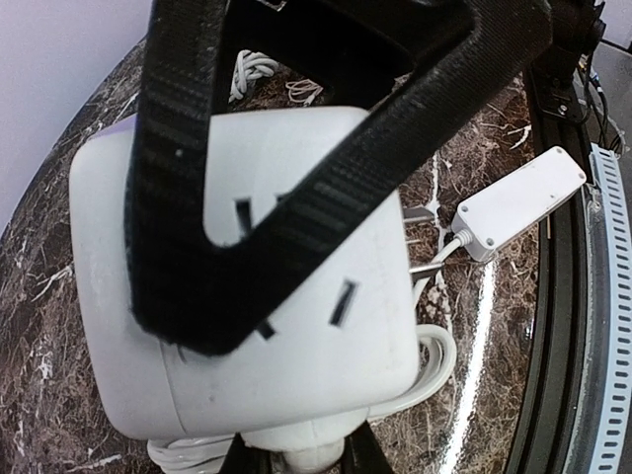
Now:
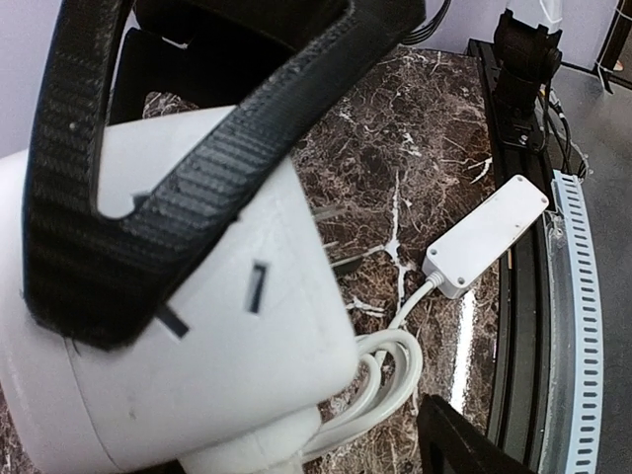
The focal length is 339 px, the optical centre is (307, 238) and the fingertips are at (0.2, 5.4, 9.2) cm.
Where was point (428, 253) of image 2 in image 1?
[458, 209]
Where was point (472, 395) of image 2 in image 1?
[509, 366]
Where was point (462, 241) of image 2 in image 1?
[496, 203]
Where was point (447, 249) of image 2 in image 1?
[480, 209]
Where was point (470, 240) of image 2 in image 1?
[504, 203]
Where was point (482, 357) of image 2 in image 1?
[520, 328]
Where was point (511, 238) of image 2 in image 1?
[545, 207]
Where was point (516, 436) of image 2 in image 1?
[550, 413]
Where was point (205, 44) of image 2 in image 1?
out of view
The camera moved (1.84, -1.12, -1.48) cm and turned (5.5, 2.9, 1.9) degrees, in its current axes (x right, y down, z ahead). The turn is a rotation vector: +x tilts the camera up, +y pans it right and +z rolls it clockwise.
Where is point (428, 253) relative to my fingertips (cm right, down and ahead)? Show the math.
Same point in image 1: (458, 209)
Lens distortion: too large to triangulate
Depth ≈ 28.5 cm
Right of the camera ≈ 10.6 cm
Down from the camera ≈ 1.3 cm
Offset = (right, down, depth) - fingertips = (10.6, 1.3, 28.5) - (0.2, 5.4, 9.2) = (10.4, -4.1, 19.3) cm
Would the fingertips close on that exact spot? no
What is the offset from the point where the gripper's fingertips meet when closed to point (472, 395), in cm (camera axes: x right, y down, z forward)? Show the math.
Same point in image 1: (509, 366)
Lens distortion: too large to triangulate
Depth ≈ 24.2 cm
Right of the camera ≈ 14.0 cm
Down from the camera ≈ 13.3 cm
Offset = (right, down, depth) - fingertips = (14.0, 13.3, 24.2) - (0.2, 5.4, 9.2) = (13.8, 7.9, 15.0) cm
Would the fingertips close on that exact spot? no
